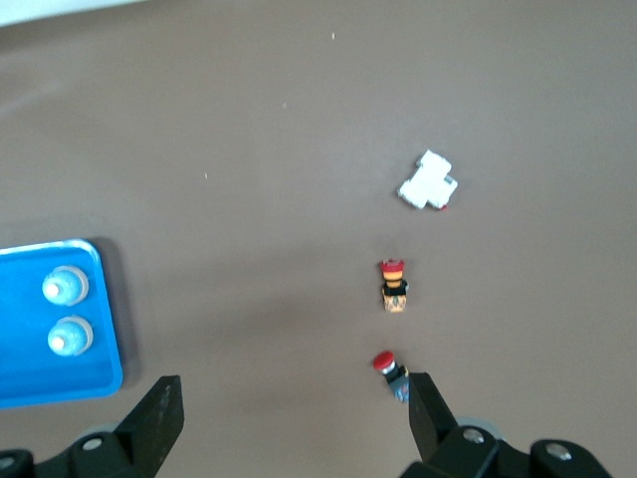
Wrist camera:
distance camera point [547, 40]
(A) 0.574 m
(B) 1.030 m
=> (A) 0.574 m
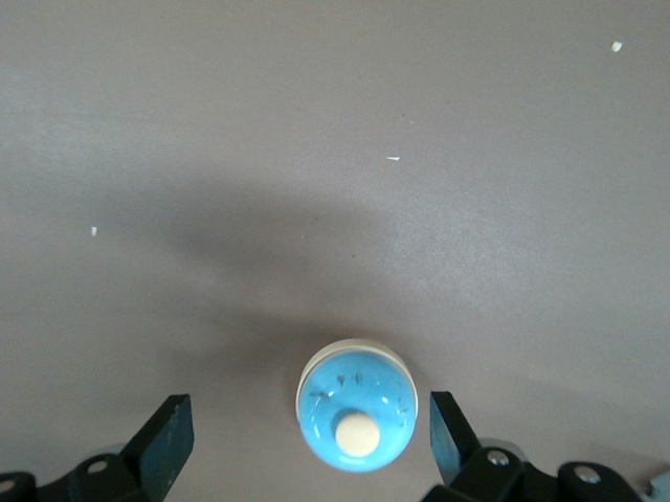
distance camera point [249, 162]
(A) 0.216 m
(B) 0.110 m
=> (A) 0.216 m
